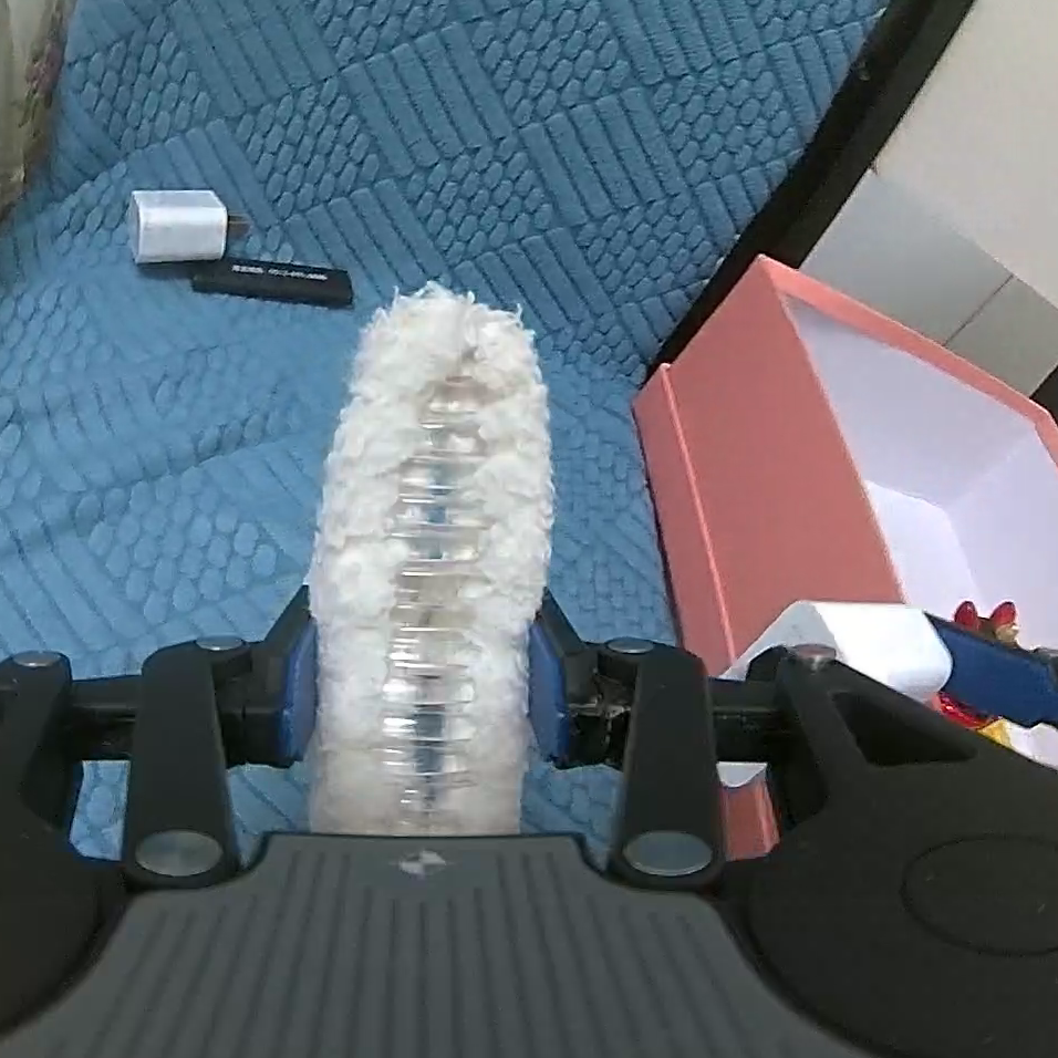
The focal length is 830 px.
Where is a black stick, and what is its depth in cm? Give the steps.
Position in the image: (272, 281)
Endpoints: (196, 271), (353, 290)
Span in pixels = sqrt((353 - 196)^2 + (290 - 271)^2) = 158 px
True span: about 8.3 cm
Distance = focal length * true span / span in pixels = 830 * 8.3 / 158 = 43.6 cm
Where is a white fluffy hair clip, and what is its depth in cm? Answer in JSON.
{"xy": [433, 517], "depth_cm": 12.6}
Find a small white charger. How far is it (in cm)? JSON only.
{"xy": [178, 226], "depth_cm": 37.4}
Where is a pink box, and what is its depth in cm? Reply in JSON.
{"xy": [715, 495], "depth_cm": 37.8}
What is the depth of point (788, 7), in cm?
32.9
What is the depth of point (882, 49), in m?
0.338
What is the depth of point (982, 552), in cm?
50.3
